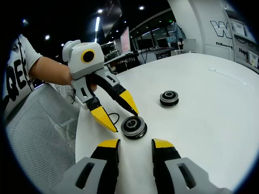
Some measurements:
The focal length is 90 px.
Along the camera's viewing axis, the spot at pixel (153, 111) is 17 cm out.
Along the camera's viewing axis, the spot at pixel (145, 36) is 363 cm out.
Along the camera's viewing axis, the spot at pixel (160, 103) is 19 cm out.
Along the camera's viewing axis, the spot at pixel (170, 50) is 182 cm out.
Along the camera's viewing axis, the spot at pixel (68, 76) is 16 cm out.
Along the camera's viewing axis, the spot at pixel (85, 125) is 20 cm out.
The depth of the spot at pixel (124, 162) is 10 cm.
